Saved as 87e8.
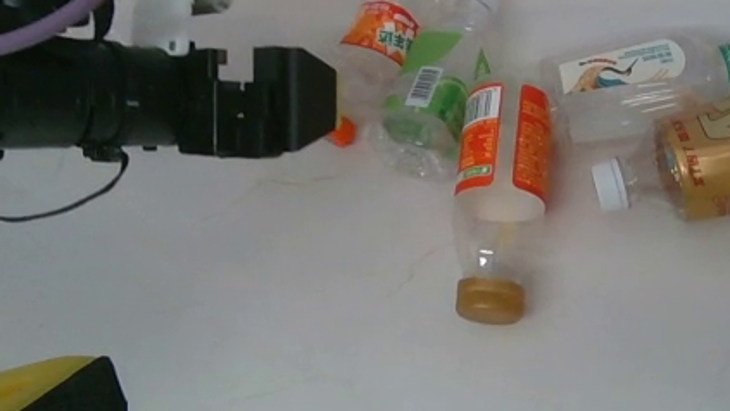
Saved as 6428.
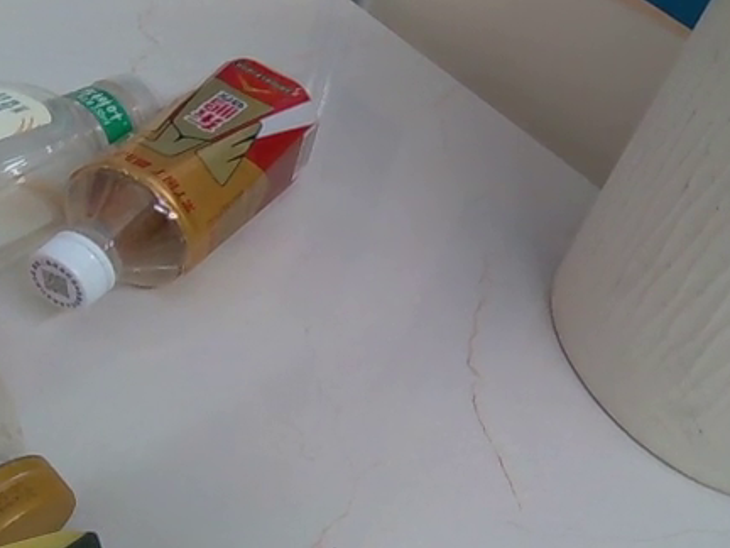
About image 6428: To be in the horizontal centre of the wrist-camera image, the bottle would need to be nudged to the right.
